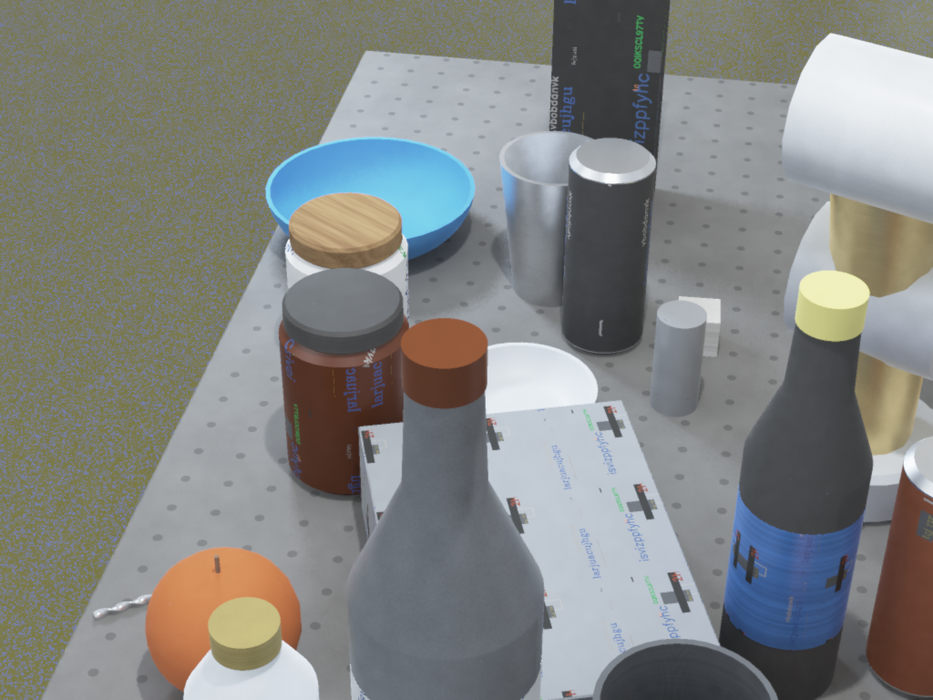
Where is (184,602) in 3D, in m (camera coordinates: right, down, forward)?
(-0.135, 0.121, 0.805)

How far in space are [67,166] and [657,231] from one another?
1.988m

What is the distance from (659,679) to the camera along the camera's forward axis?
29.03 inches

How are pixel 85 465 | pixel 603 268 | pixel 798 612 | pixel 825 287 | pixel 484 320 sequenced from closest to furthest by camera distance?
pixel 825 287, pixel 798 612, pixel 603 268, pixel 484 320, pixel 85 465

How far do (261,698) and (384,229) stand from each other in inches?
14.90

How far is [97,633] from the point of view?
0.879 metres

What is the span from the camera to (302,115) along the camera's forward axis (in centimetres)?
314.8

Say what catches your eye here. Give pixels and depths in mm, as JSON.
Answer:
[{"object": "cup", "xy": [538, 211], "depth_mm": 1077}, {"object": "jar", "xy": [339, 371], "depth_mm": 911}]

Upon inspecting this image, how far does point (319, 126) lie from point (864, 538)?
7.504ft

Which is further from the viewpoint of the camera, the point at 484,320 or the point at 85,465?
the point at 85,465

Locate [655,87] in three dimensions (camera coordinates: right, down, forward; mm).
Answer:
(127, -177, 1130)

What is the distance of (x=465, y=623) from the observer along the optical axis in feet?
2.002

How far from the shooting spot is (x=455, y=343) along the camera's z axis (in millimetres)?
576

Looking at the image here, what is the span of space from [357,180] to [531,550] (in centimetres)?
46.4

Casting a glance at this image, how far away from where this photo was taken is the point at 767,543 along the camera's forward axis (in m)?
0.785

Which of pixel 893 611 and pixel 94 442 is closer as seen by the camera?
pixel 893 611

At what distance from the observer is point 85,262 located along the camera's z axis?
2.731 metres

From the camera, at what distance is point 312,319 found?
2.988ft
